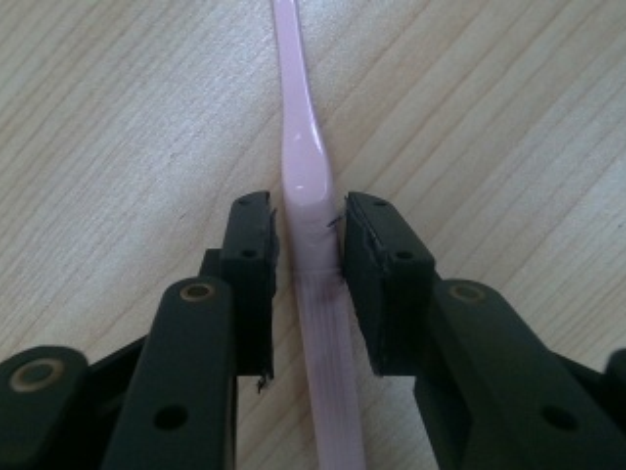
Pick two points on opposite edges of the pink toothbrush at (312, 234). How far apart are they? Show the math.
Real size ≈ 1.1 cm
Opposite edges: (289, 238), (336, 232)
Size in pixels = √((336 - 289)² + (238 - 232)²) = 47 px
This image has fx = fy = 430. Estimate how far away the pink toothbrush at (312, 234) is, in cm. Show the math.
Distance from the camera = focal length · real size / size in pixels = 430 · 1.1 / 47 = 10.1 cm
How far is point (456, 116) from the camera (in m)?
0.109
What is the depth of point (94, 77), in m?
0.108
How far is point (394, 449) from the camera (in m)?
0.122
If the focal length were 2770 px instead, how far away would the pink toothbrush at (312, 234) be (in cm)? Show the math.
Distance from the camera = focal length · real size / size in pixels = 2770 · 1.1 / 47 = 64.8 cm
